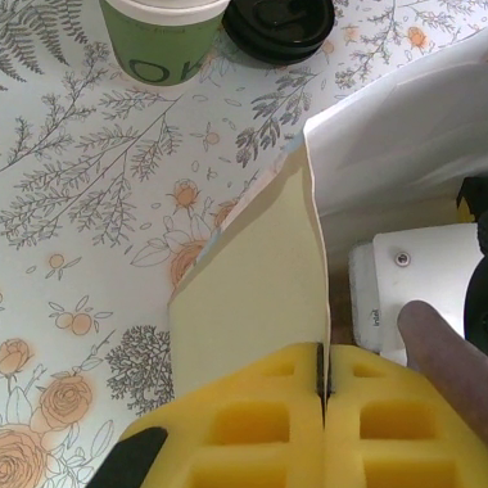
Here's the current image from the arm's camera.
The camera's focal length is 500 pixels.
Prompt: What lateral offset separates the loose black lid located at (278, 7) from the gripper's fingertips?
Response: Left: 3.2 centimeters.

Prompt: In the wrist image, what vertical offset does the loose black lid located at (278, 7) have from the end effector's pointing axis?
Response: Up: 2.7 centimeters.

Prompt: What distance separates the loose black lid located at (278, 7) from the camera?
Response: 40.2 centimeters.

